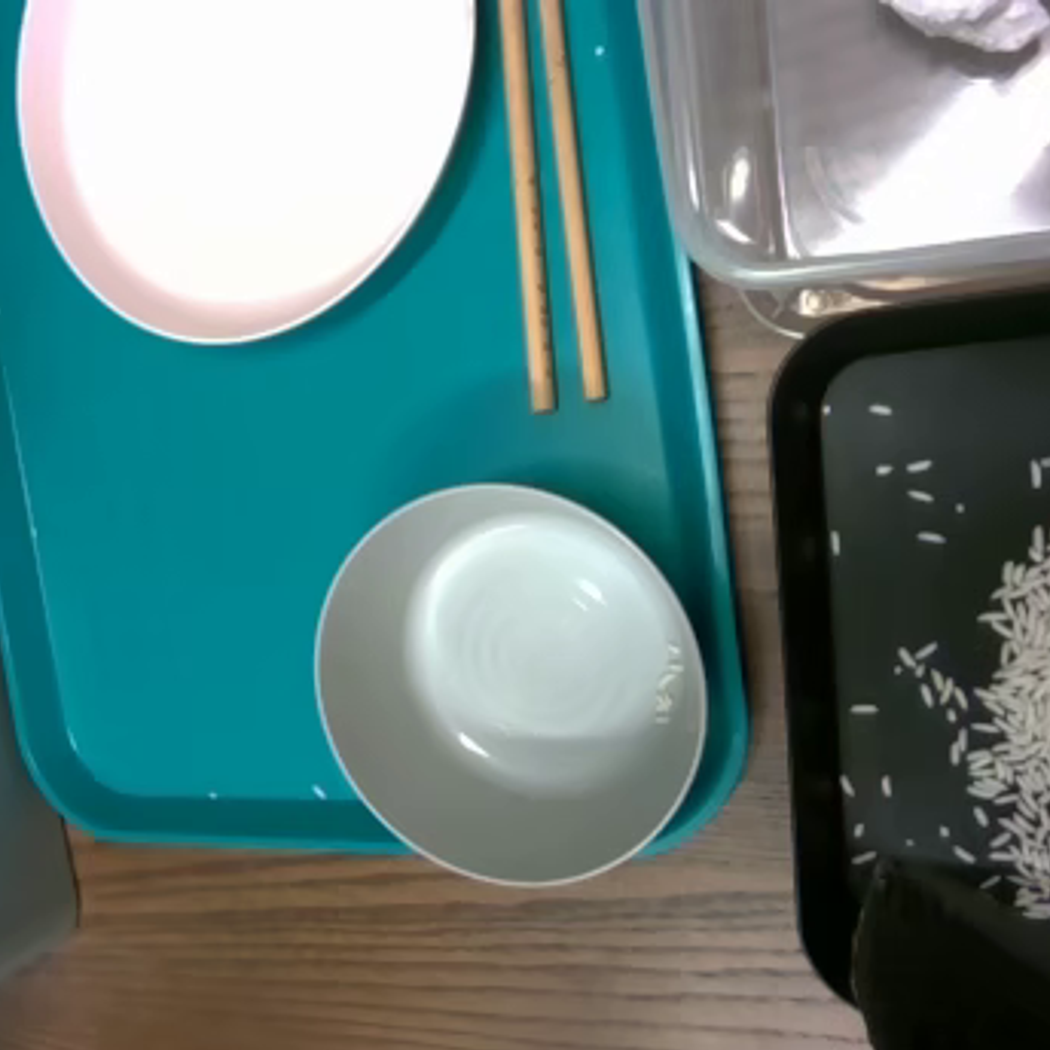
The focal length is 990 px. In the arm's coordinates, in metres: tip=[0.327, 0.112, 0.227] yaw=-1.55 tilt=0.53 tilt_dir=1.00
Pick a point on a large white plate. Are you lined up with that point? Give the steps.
Large white plate: at (242, 123)
Going straight down, the gripper lands at: (710, 568)
Gap right in the image ~ -0.170 m
Gap up in the image ~ 0.148 m
Image right, in the arm's axes = (cos(yaw), sin(yaw)) = (cos(-1.55), sin(-1.55)) = (0.021, -1.000)
Image up, in the arm's axes = (-sin(yaw), cos(yaw)) = (1.000, 0.021)
Move = gap right * image right + gap up * image up = -0.170 * (0.021, -1.000) + 0.148 * (1.000, 0.021) = (0.144, 0.173) m
New position = tip + move = (0.327, 0.112) + (0.144, 0.173) = (0.471, 0.285) m
Length of the move = sqrt(0.144**2 + 0.173**2) = 0.225 m
Lined up (within 0.02 m)? 0.225 >= 0.02, so no
